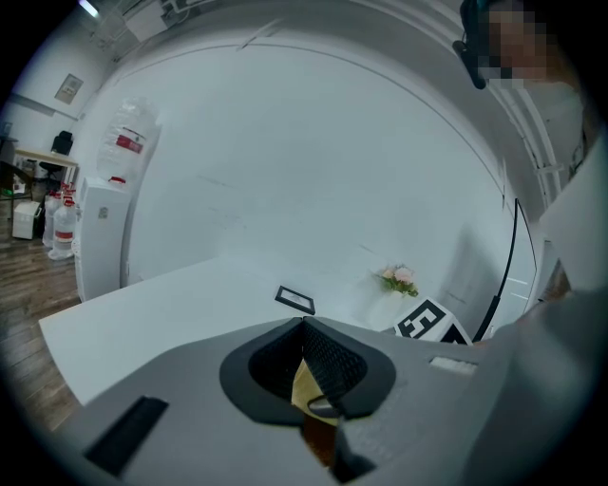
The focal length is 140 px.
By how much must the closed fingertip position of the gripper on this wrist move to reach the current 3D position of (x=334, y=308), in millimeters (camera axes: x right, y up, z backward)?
(133, -254, -506)

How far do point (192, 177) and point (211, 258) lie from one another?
1.389ft

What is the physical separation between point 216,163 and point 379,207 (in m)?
0.789

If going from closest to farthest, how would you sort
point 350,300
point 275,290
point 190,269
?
point 190,269 → point 275,290 → point 350,300

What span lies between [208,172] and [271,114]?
418 millimetres

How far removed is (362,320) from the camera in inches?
24.25

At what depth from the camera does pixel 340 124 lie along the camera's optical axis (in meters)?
0.570

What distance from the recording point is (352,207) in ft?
1.944

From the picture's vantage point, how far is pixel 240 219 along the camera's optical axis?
1.917 feet

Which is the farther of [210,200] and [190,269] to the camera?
[210,200]

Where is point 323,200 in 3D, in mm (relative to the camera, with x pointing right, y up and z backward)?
(81, 176, -588)

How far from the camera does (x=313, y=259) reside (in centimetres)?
60.1

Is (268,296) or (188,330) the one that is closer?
(188,330)

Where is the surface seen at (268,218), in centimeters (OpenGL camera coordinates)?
(-15.0, 9.9, -58.7)

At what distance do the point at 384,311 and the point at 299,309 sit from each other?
400 millimetres

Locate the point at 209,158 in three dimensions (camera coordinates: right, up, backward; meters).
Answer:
(-0.461, 0.411, -0.563)

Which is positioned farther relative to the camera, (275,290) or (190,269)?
(275,290)

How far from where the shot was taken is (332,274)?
1.994 feet

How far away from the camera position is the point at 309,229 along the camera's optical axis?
23.34 inches

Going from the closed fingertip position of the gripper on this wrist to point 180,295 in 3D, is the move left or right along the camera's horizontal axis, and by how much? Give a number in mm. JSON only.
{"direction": "left", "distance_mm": 310}

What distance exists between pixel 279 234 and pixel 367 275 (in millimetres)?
431

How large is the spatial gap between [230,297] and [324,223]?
1.450 feet

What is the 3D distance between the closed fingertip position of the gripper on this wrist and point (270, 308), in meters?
0.367

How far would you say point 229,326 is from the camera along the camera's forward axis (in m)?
0.276

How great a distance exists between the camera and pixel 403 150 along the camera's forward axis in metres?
0.584

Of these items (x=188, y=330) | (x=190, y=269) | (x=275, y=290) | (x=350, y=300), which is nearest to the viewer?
(x=188, y=330)

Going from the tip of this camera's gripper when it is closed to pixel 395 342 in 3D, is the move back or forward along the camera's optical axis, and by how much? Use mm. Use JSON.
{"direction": "back", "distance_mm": 49}
